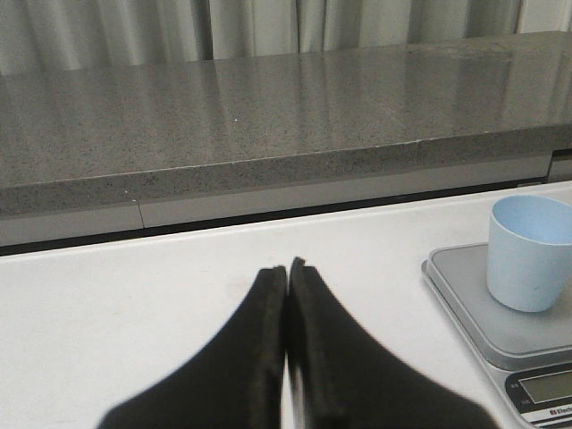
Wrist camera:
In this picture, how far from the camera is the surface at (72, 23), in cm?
About 99.3 cm.
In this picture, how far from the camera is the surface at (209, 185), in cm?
About 55.9 cm.
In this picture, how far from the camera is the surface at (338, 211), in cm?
About 62.5 cm.
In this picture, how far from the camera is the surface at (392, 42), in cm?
About 116.7 cm.
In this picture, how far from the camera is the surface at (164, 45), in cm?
About 109.3 cm.
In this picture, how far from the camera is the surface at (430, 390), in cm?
About 6.1 cm.
